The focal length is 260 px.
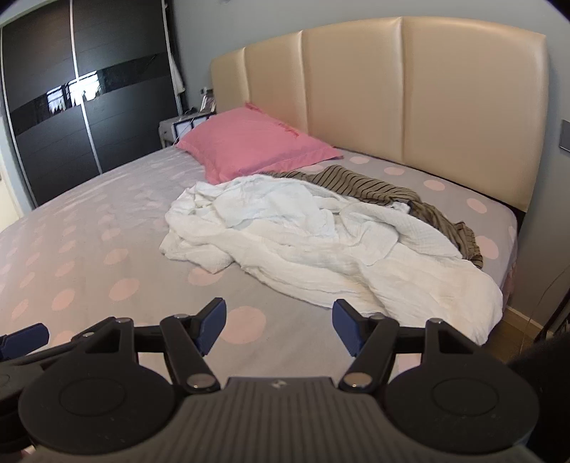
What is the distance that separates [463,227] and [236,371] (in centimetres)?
43.7

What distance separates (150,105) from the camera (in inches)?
81.44

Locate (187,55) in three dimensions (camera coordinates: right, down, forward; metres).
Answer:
(-0.847, -1.688, 1.888)

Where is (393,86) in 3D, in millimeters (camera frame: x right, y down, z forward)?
(375, -513, 718)

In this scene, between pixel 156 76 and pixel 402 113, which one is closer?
pixel 402 113

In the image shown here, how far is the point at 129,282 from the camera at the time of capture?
0.486 meters

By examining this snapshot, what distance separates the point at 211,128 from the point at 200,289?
0.908m

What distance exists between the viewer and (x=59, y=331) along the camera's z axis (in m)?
0.370

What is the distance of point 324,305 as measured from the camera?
0.393m

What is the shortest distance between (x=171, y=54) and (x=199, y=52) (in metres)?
0.513

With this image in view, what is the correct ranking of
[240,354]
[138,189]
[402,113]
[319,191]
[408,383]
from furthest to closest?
1. [138,189]
2. [402,113]
3. [319,191]
4. [240,354]
5. [408,383]

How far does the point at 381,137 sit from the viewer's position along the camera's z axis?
868 millimetres

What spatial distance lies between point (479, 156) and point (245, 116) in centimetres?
96.9

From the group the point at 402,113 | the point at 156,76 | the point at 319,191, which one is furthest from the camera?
the point at 156,76

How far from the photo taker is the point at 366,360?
0.066 metres

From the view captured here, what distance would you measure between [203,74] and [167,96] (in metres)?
0.540

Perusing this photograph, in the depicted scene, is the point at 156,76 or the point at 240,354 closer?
the point at 240,354

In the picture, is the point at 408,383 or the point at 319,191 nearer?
the point at 408,383

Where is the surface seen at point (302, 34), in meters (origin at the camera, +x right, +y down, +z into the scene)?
(0.092, -0.867, 0.873)

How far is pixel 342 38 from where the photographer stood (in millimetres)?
754

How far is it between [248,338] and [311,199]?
31.0 cm

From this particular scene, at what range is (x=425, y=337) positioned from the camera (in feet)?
0.246

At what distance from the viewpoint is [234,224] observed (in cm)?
58.6
